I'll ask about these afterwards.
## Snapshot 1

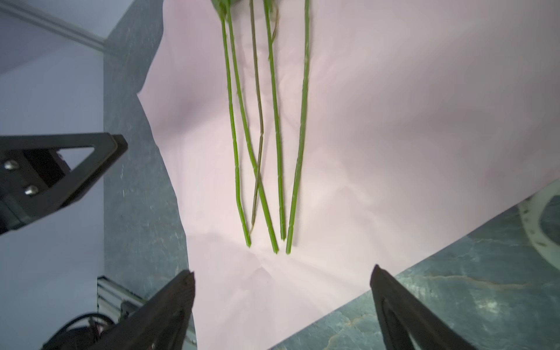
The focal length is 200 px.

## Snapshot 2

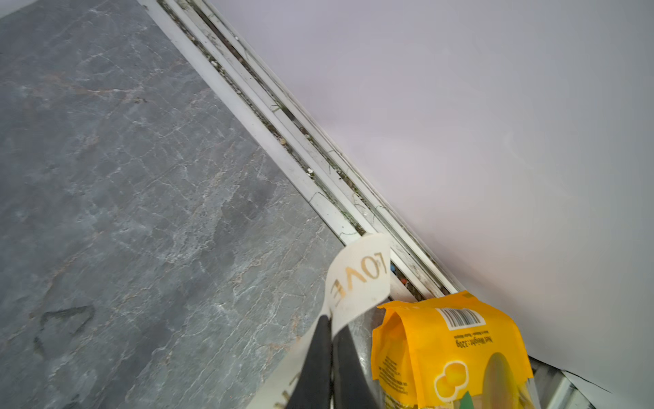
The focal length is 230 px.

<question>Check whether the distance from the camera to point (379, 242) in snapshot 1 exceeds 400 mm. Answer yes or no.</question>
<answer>No</answer>
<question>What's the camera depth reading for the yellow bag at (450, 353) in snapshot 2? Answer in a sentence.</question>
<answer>Relative to the camera, the yellow bag at (450, 353) in snapshot 2 sits at a depth of 194 mm.</answer>
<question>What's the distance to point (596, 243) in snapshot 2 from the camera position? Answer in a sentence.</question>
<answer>The camera's distance to point (596, 243) in snapshot 2 comes out to 145 mm.</answer>
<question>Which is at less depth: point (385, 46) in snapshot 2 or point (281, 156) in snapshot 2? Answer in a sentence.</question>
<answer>Between point (385, 46) in snapshot 2 and point (281, 156) in snapshot 2, the one closer to the camera is point (385, 46) in snapshot 2.</answer>
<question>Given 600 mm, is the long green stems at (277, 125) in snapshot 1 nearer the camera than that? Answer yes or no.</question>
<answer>Yes</answer>
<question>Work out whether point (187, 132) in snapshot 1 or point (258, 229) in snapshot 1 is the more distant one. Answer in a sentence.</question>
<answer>As for point (187, 132) in snapshot 1 and point (258, 229) in snapshot 1, the farther away is point (187, 132) in snapshot 1.</answer>
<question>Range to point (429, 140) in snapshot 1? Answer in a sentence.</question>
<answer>The range from the camera to point (429, 140) in snapshot 1 is 161 mm.</answer>
